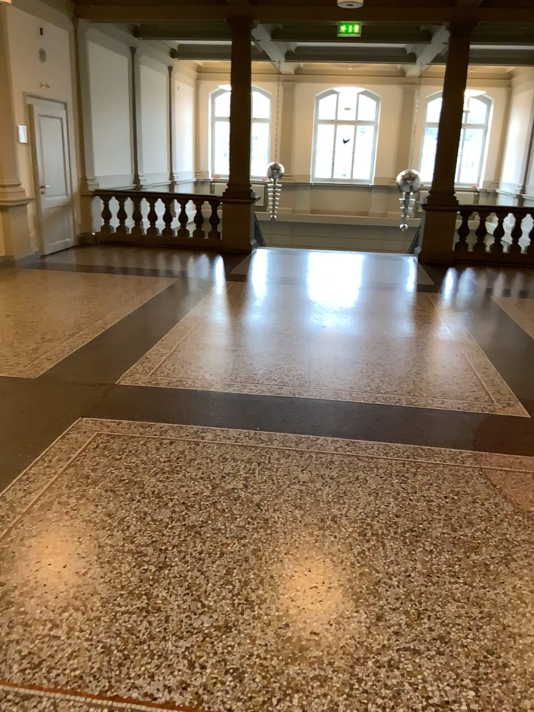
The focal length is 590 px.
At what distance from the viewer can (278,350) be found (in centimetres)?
480

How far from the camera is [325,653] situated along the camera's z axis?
1.89 metres

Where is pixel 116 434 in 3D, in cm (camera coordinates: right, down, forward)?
(-84, 48, 332)

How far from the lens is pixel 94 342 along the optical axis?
4.85m

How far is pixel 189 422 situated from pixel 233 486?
791 millimetres

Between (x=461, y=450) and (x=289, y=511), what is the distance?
3.86 feet

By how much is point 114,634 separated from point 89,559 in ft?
1.37

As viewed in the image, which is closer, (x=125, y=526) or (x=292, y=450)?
(x=125, y=526)

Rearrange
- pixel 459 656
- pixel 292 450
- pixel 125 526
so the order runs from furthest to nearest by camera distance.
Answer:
pixel 292 450 > pixel 125 526 > pixel 459 656

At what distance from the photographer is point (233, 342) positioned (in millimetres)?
4980

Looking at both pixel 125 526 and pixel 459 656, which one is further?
pixel 125 526

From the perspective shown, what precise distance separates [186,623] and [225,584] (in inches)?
9.0

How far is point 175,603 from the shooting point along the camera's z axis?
208 centimetres

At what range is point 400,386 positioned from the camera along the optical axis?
414cm

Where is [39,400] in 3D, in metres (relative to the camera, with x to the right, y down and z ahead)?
(-1.43, 0.33, 3.73)

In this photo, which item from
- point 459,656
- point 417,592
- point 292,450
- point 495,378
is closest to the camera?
point 459,656

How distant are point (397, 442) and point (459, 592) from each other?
1.24m

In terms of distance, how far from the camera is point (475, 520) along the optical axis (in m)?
2.62

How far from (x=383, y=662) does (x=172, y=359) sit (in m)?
3.03

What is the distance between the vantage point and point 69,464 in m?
2.98

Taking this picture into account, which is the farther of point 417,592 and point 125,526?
point 125,526

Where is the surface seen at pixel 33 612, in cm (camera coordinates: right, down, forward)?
(-80, 90, 203)

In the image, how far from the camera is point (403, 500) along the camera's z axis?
276cm
